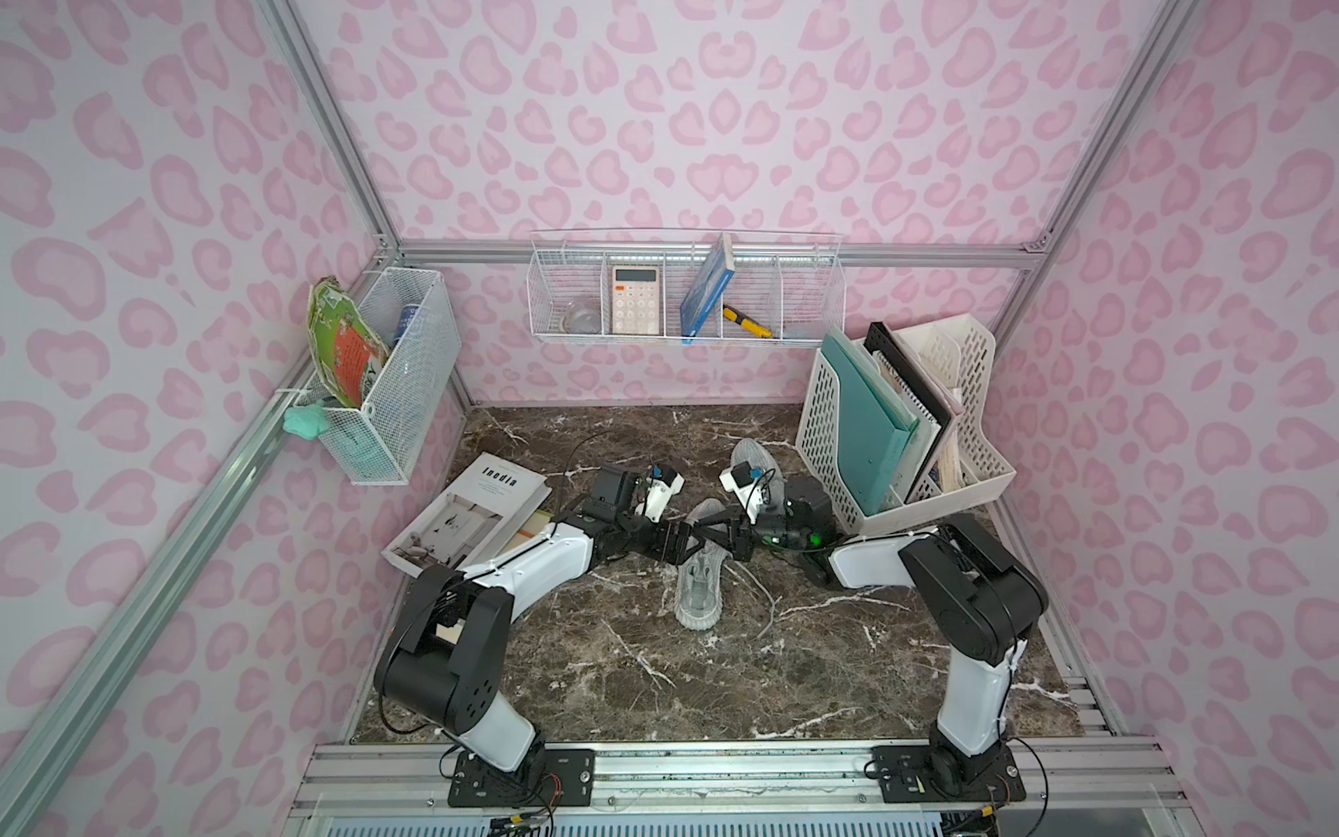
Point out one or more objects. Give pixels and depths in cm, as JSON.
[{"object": "teal folder", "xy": [877, 420], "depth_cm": 78.4}, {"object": "yellow black utility knife", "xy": [728, 311], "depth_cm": 100.7}, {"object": "blue book in shelf", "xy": [701, 304], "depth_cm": 91.8}, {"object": "white plastic file organizer", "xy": [955, 351], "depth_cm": 95.4}, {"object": "green red snack bag", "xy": [344, 348], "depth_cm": 76.2}, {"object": "black clipboard folder", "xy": [880, 337], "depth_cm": 90.7}]
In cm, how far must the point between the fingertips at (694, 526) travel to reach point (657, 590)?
15.3
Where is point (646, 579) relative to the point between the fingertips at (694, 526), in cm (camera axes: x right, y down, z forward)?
-8.7, 10.8, 7.4
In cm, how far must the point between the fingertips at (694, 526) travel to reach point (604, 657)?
26.1
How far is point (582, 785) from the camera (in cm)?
74.0
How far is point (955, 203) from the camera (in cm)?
92.0
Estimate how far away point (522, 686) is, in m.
0.837
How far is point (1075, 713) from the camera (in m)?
0.804
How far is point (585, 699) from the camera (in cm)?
82.3
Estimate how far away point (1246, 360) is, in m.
0.651
